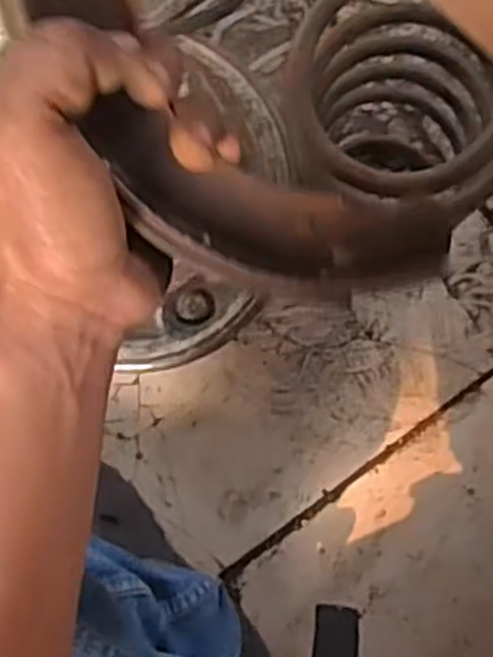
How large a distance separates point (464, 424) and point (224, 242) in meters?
0.439

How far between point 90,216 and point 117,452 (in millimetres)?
479

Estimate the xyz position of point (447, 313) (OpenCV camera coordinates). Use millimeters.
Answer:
(167, -13, 705)

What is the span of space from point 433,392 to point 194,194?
0.439 metres

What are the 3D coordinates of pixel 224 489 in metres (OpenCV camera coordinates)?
(-0.017, 0.134, 0.714)

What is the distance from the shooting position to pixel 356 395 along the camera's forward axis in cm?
70.8

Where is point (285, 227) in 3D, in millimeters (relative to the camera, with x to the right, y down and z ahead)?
(15, -38, 322)

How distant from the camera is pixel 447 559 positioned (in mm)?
691

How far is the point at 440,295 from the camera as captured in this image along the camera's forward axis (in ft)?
2.319

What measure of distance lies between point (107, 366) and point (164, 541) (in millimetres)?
438

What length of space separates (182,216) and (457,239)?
44.5 cm

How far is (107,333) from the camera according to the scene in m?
0.293

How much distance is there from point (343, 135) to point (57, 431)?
50.8cm

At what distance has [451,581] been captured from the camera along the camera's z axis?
0.689m

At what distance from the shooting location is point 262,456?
0.712 meters

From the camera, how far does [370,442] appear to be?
70.4 cm

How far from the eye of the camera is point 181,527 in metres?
0.713

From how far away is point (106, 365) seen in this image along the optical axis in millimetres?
298
